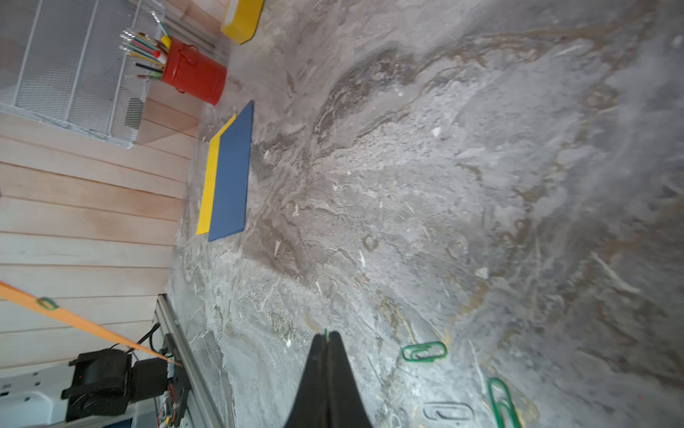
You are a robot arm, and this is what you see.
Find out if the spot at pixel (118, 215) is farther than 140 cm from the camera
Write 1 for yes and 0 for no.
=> 0
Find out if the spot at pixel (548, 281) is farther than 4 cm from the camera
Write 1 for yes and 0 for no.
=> 1
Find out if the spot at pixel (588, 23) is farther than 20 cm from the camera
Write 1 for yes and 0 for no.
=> 0
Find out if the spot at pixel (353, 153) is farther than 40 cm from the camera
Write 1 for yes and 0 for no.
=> 0
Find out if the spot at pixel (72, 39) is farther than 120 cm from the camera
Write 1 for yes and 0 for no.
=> 0
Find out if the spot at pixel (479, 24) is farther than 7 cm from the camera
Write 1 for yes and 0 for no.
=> 1
